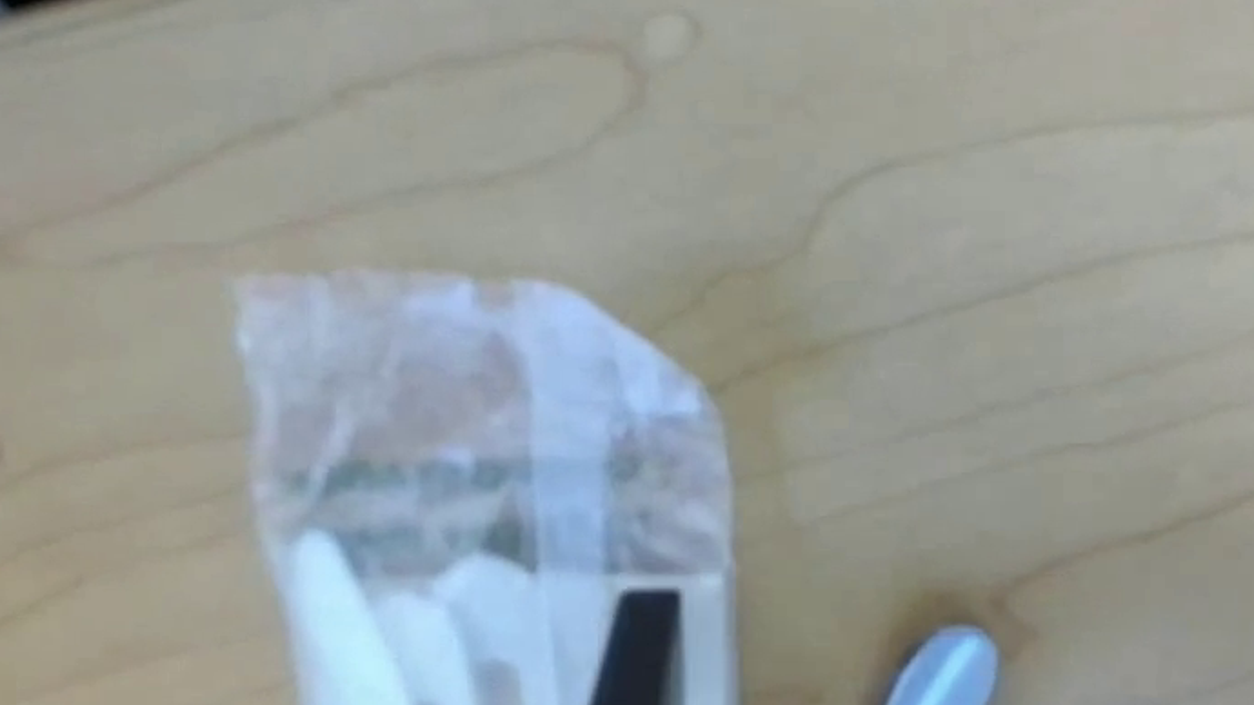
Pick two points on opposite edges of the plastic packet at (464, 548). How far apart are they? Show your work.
Real size ≈ 5.7 cm
Edges: (268, 556), (731, 539)
Size in pixels = √((731 - 268)² + (556 - 539)²) = 463 px
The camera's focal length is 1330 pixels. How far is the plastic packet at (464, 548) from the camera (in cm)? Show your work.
Distance from the camera = focal length × real size / size in pixels = 1330 × 5.7 / 463 = 16.4 cm
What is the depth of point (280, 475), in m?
0.161
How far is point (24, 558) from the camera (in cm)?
16.1
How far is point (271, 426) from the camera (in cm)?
15.9
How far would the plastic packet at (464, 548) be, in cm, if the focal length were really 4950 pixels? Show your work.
Distance from the camera = focal length × real size / size in pixels = 4950 × 5.7 / 463 = 60.9 cm
